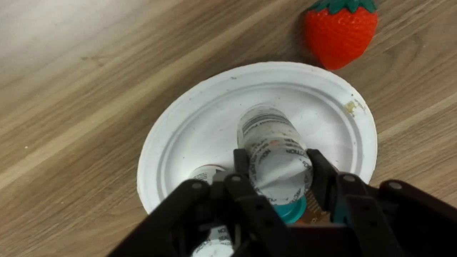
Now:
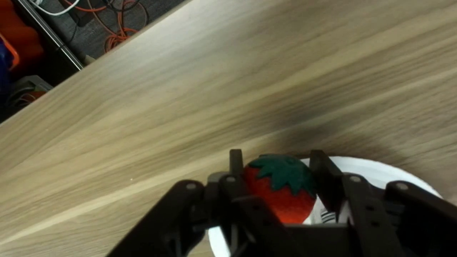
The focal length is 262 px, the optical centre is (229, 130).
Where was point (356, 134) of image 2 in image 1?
[274, 44]
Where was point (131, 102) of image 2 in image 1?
[1, 36]
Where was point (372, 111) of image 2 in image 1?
[285, 14]
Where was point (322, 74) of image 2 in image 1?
out of view
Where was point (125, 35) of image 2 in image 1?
hidden
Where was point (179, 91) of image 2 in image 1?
[64, 13]
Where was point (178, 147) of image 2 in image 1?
[79, 91]
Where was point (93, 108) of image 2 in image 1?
out of view
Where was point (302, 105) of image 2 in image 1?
[214, 14]
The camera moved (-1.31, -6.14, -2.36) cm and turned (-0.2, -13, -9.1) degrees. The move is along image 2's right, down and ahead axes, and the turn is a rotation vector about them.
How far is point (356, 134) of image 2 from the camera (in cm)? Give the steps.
In image 1: (274, 44)
Lens distortion: small
Corrected for the turn = (274, 44) rotated by (0.2, 13, 9.1) degrees = (353, 50)
Parallax in y = 50 - 134 = -84 px
Pixels from centre = 50 - 130 = -80 px
Depth = (focal length * move down - pixels from centre * move ahead) / parallax = (262 * (-6.14) - (-80) * (-2.36)) / (-84) = (-1608.68 - 188.8) / (-84) = -1797.48 / (-84) = 21.4 cm
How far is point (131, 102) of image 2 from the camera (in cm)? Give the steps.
In image 1: (1, 36)
Lens distortion: small
Corrected for the turn = (1, 36) rotated by (0.2, 13, 9.1) degrees = (103, 22)
Parallax in y = 22 - 102 = -80 px
Pixels from centre = 22 - 130 = -108 px
Depth = (focal length * move down - pixels from centre * move ahead) / parallax = (262 * (-6.14) - (-108) * (-2.36)) / (-80) = (-1608.68 - 254.88) / (-80) = -1863.56 / (-80) = 23.3 cm
